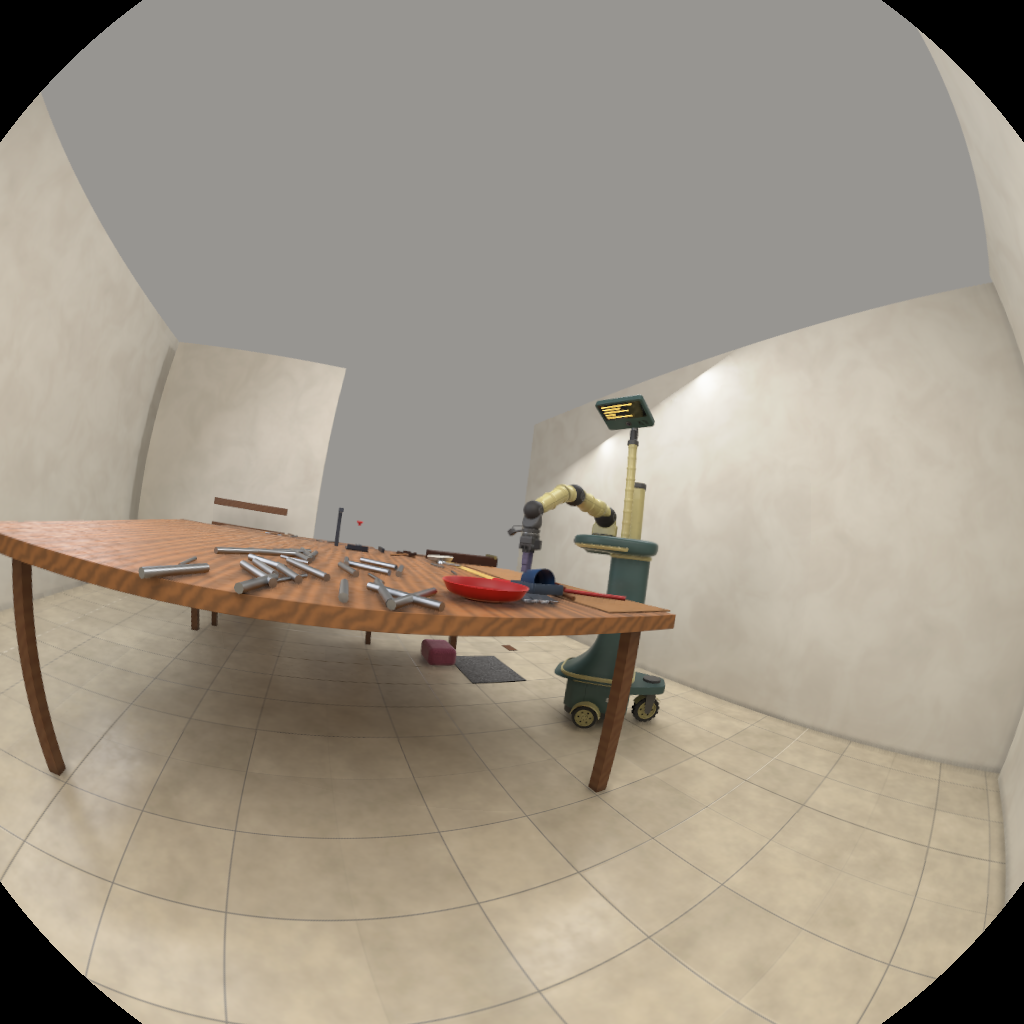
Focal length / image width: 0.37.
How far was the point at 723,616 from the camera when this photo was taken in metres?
2.215

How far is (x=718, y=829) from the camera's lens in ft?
2.709

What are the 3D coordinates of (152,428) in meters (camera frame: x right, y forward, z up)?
(-3.771, 2.656, 0.876)

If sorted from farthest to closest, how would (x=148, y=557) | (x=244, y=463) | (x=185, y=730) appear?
1. (x=244, y=463)
2. (x=185, y=730)
3. (x=148, y=557)

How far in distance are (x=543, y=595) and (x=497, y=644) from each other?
2106 mm

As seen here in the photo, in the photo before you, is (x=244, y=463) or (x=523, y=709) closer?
(x=523, y=709)

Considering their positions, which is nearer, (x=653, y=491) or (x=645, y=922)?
(x=645, y=922)

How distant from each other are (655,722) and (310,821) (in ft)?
5.677

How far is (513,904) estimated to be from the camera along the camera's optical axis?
0.574m

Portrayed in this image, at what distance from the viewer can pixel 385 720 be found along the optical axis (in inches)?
59.12

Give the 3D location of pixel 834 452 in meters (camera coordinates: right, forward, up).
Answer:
(1.880, 1.641, 0.347)

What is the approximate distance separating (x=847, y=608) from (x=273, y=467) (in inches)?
178.21

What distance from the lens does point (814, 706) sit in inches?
58.22

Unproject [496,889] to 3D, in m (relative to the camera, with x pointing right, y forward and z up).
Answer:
(-0.039, 0.625, -0.957)

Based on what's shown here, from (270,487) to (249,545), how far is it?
82.20 inches

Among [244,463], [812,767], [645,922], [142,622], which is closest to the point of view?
[645,922]

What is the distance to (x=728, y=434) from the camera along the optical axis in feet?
7.798

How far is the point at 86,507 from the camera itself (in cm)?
166.0

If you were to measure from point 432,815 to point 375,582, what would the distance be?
2.536 feet

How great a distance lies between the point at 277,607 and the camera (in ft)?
2.163

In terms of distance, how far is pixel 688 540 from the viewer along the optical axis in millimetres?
2602

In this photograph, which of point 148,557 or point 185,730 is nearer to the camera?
point 148,557

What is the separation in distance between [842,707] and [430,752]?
2137 mm
